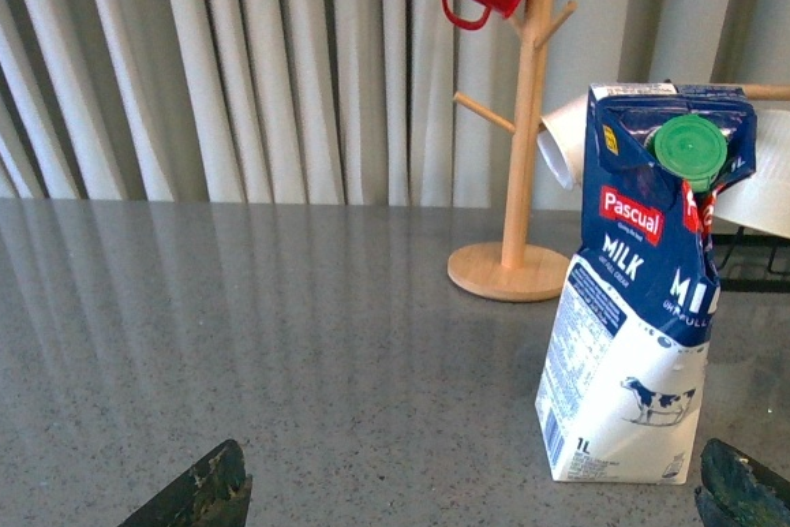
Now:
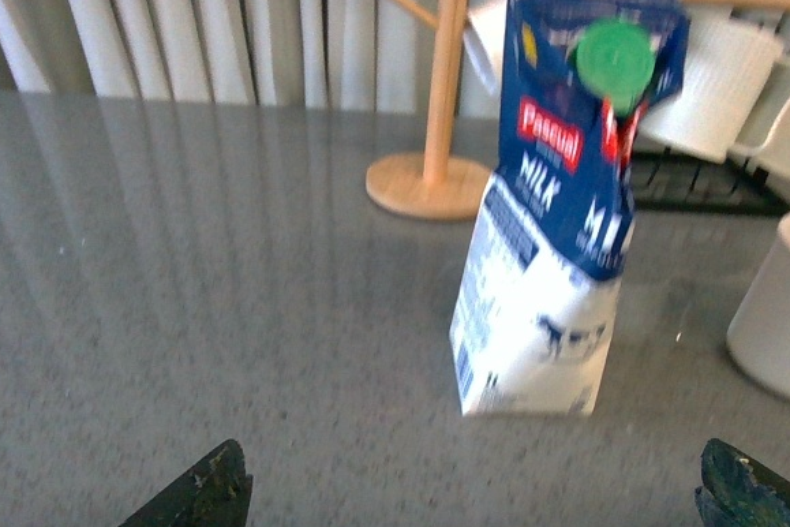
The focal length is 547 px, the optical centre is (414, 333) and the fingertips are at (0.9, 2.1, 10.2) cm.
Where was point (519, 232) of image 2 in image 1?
[604, 304]
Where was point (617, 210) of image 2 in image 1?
[702, 277]
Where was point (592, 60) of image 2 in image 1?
[669, 149]
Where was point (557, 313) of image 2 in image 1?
[647, 376]
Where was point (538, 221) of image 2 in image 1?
[623, 293]
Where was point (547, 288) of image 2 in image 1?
[636, 353]
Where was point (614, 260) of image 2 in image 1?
[702, 323]
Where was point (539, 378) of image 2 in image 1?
[630, 443]
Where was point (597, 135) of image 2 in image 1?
[677, 212]
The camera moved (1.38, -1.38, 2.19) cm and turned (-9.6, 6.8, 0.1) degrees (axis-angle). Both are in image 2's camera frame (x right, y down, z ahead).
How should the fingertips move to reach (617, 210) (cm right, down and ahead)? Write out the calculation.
In image 1: (702, 277)
Lens distortion: small
Corrected for the turn = (702, 277) rotated by (9.6, -6.8, -0.1) degrees = (631, 187)
Disparity in y = 187 - 210 = -23 px
Pixels from centre = 187 - 333 = -146 px
Depth = (focal length * move down - pixels from centre * move ahead) / disparity = (547 * (-1.38) - (-146) * 2.19) / (-23) = (-754.86 - (-319.74)) / (-23) = -435.12 / (-23) = 18.9 cm
Right of the camera = (x - centre x) * depth / focal length = (617 - 414) * 18.9 / 547 = 7.0 cm
Down from the camera = (y - centre y) * depth / focal length = (210 - 333) * 18.9 / 547 = -4.2 cm
From the fingertips = (right, down, depth) - fingertips = (7.0, -4.2, 18.9) - (0.9, 2.1, 10.2) = (6.1, -6.3, 8.7) cm
Between the fingers? no
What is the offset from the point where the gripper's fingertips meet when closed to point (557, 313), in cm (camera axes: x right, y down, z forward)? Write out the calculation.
In image 1: (647, 376)
Lens distortion: small
Corrected for the turn = (647, 376) rotated by (9.6, -6.8, -0.1) degrees = (574, 284)
Disparity in y = 284 - 313 = -29 px
Pixels from centre = 284 - 333 = -49 px
Depth = (focal length * move down - pixels from centre * move ahead) / disparity = (547 * (-1.38) - (-49) * 2.19) / (-29) = (-754.86 - (-107.31)) / (-29) = -647.55 / (-29) = 22.3 cm
Right of the camera = (x - centre x) * depth / focal length = (557 - 414) * 22.3 / 547 = 5.8 cm
Down from the camera = (y - centre y) * depth / focal length = (313 - 333) * 22.3 / 547 = -0.8 cm
From the fingertips = (right, down, depth) - fingertips = (5.8, -0.8, 22.3) - (0.9, 2.1, 10.2) = (4.9, -2.9, 12.1) cm
Between the fingers? no
